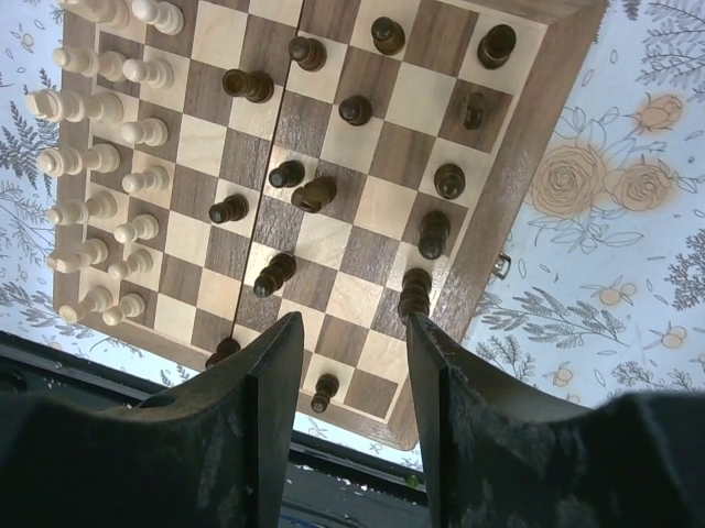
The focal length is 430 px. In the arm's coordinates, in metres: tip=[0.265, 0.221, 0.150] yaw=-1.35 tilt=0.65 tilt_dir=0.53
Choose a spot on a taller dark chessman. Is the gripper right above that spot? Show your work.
Taller dark chessman: at (280, 270)
Where the gripper would land: (397, 253)
Offset right in the image ~ -0.066 m
Offset up in the image ~ -0.009 m
Image right, in the arm's axes = (cos(yaw), sin(yaw)) = (cos(-1.35), sin(-1.35)) = (0.219, -0.976)
Image up, in the arm's axes = (-sin(yaw), cos(yaw)) = (0.976, 0.219)
Move = offset right * image right + offset up * image up = -0.066 * (0.219, -0.976) + (-0.009) * (0.976, 0.219) = (-0.023, 0.062) m
Target = tip + move = (0.265, 0.221) + (-0.023, 0.062) = (0.242, 0.283) m
Distance to move = sqrt((-0.023)**2 + 0.062**2) = 0.066 m
Lined up (within 0.02 m)? 0.066 >= 0.02, so no
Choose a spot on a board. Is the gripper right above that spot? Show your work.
Board: at (354, 250)
Where the gripper would land: (397, 253)
Offset right in the image ~ -0.025 m
Offset up in the image ~ 0.001 m
Image right, in the arm's axes = (cos(yaw), sin(yaw)) = (cos(-1.35), sin(-1.35)) = (0.219, -0.976)
Image up, in the arm's axes = (-sin(yaw), cos(yaw)) = (0.976, 0.219)
Move = offset right * image right + offset up * image up = -0.025 * (0.219, -0.976) + 0.001 * (0.976, 0.219) = (-0.004, 0.025) m
Target = tip + move = (0.265, 0.221) + (-0.004, 0.025) = (0.261, 0.246) m
Distance to move = sqrt((-0.004)**2 + 0.025**2) = 0.025 m
Lined up (within 0.02 m)? 0.025 >= 0.02, so no
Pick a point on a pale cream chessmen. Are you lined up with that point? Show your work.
Pale cream chessmen: at (99, 299)
Where the gripper would land: (397, 253)
Offset right in the image ~ -0.206 m
Offset up in the image ~ -0.039 m
Image right, in the arm's axes = (cos(yaw), sin(yaw)) = (cos(-1.35), sin(-1.35)) = (0.219, -0.976)
Image up, in the arm's axes = (-sin(yaw), cos(yaw)) = (0.976, 0.219)
Move = offset right * image right + offset up * image up = -0.206 * (0.219, -0.976) + (-0.039) * (0.976, 0.219) = (-0.083, 0.193) m
Target = tip + move = (0.265, 0.221) + (-0.083, 0.193) = (0.182, 0.414) m
Distance to move = sqrt((-0.083)**2 + 0.193**2) = 0.210 m
Lined up (within 0.02 m)? 0.210 >= 0.02, so no
